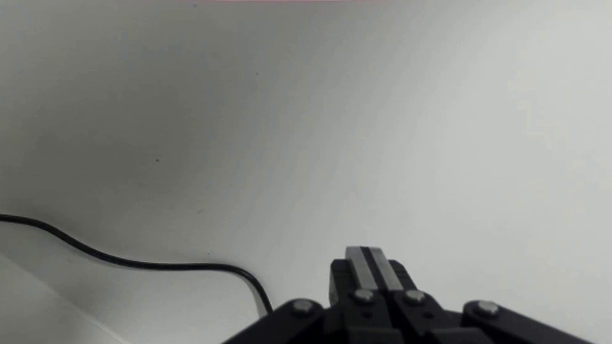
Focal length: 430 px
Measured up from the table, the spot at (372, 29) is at 0 inches.
